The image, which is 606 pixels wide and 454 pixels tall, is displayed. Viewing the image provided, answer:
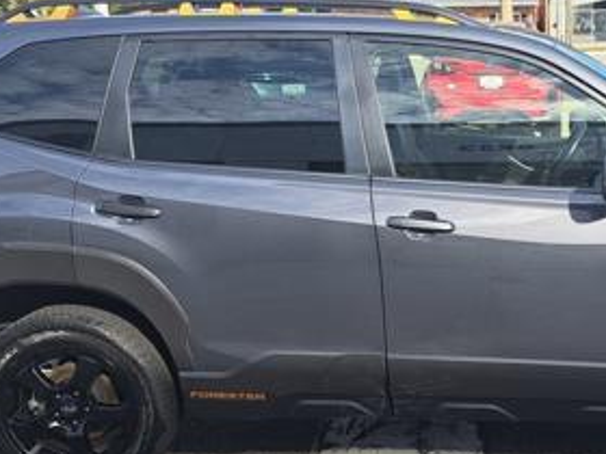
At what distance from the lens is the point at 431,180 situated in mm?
3453

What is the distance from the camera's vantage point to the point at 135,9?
13.5 ft

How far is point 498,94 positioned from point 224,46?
102 cm

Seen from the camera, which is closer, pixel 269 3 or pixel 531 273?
pixel 531 273

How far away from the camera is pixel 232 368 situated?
3.62m

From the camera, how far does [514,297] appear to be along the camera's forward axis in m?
3.33

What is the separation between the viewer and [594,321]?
3300 mm

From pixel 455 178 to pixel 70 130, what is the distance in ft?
4.65

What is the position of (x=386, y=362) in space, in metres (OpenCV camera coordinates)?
(0.30, 0.48, 3.50)

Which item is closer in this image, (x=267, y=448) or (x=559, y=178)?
(x=559, y=178)

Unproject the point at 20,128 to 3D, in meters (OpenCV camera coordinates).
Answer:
(-1.02, -0.36, 3.80)

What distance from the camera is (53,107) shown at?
3.80 meters

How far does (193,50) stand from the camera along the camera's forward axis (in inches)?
146

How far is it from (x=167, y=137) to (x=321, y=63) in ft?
2.03

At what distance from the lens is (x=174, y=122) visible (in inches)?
146

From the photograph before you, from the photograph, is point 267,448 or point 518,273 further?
point 267,448

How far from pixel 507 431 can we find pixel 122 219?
72.7 inches

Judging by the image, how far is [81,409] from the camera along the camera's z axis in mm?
3769

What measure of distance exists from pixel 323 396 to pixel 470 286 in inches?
27.4

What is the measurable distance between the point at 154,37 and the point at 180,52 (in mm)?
114

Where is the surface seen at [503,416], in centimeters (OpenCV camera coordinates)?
(72, 69, 349)
